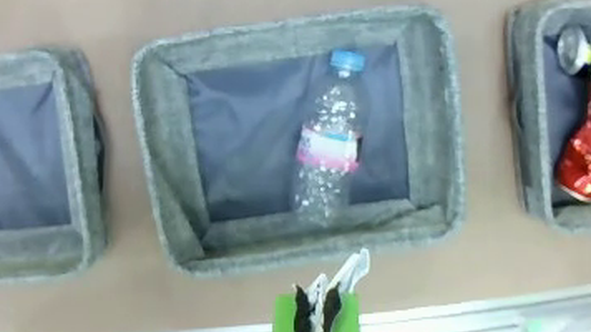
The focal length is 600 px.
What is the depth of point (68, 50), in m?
0.584
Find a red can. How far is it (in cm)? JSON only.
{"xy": [586, 163], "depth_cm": 55.2}
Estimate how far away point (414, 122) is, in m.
0.593
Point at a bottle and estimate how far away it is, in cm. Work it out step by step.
Position in the image: (329, 146)
Edge pixels: (320, 223), (340, 50)
Size in the image = sqrt((340 - 320)^2 + (223 - 50)^2) = 174 px
Real size ≈ 16.5 cm
Depth = focal length * real size / size in the image = 600 * 16.5 / 174 = 56.9 cm
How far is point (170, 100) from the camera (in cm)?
58.5
